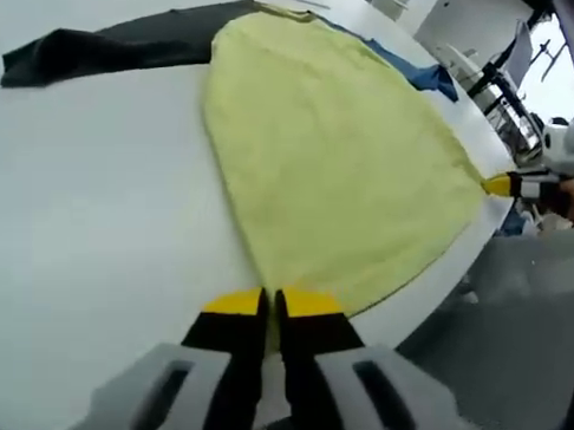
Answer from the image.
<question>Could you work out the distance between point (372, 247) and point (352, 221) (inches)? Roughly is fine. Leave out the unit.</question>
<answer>1</answer>
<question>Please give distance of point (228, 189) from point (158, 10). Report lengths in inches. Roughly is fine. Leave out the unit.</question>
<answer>12</answer>
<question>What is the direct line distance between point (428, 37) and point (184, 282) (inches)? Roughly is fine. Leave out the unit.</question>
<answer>216</answer>
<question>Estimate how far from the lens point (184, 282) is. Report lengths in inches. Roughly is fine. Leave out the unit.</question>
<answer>5</answer>
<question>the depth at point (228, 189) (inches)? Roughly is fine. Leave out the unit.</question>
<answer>6</answer>
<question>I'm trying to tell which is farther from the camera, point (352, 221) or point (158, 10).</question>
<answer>point (158, 10)</answer>
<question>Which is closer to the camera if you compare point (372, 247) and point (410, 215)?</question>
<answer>point (372, 247)</answer>
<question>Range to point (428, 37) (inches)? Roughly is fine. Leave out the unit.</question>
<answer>132</answer>
